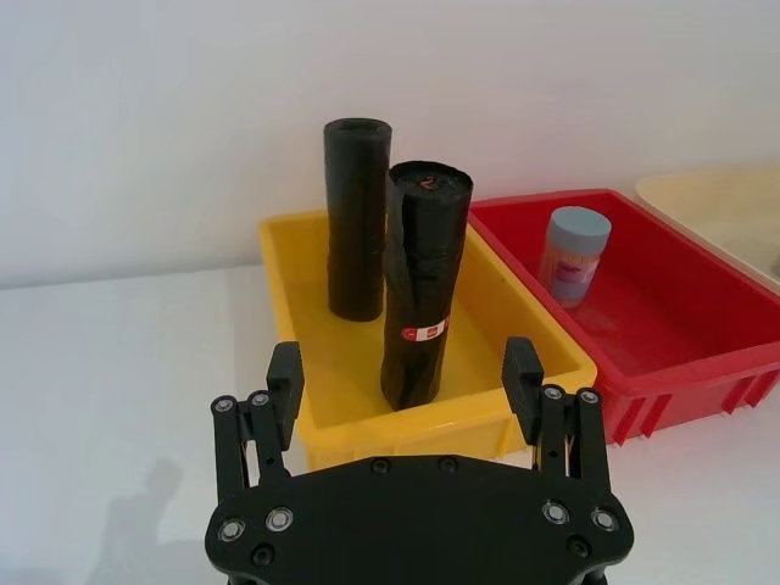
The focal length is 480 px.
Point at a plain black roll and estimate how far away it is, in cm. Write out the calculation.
Location: (355, 218)
Opposite edges: (357, 118), (357, 321)
Span in the image = 321 - 118 = 203 px
Actual span ≈ 16.5 cm
Depth = focal length · actual span / span in the image = 480 · 16.5 / 203 = 39.0 cm
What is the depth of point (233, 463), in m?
0.132
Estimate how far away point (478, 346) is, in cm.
39.9
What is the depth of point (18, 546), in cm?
25.7
